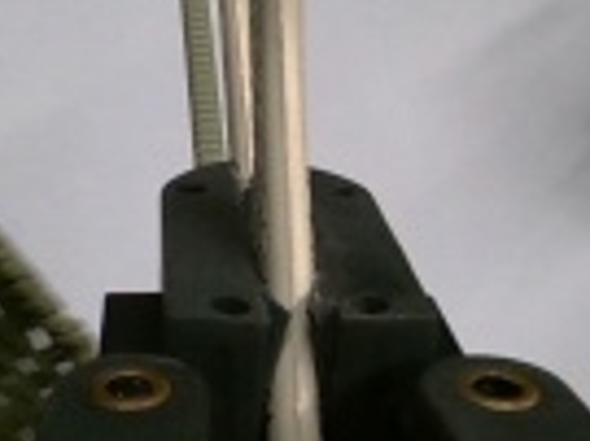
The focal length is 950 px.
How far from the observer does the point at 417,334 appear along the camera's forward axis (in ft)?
0.282

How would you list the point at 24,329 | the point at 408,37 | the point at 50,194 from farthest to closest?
the point at 408,37 → the point at 50,194 → the point at 24,329

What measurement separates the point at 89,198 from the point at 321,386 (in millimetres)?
289

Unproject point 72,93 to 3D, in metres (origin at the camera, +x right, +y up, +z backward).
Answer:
(-0.093, 0.053, -0.389)

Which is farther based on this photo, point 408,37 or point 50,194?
point 408,37

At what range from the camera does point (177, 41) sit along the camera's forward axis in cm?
43.3

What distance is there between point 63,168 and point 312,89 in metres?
0.139

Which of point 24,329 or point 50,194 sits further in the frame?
point 50,194

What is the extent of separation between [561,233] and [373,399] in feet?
1.340

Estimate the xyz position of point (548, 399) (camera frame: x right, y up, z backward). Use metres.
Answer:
(0.020, -0.014, -0.077)

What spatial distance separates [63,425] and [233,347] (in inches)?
0.73

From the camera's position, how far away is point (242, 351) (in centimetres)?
8.4

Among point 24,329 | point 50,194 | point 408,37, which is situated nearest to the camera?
point 24,329

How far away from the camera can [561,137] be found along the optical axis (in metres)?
0.521

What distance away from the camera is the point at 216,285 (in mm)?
90

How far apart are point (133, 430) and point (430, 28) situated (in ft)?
1.568

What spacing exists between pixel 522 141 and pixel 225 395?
44.0 centimetres

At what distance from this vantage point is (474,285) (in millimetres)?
430

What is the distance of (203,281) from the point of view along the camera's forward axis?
9.0cm

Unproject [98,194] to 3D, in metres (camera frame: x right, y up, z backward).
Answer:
(-0.077, 0.010, -0.366)

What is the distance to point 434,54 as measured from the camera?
51.3 centimetres

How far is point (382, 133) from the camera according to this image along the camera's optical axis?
1.509 ft
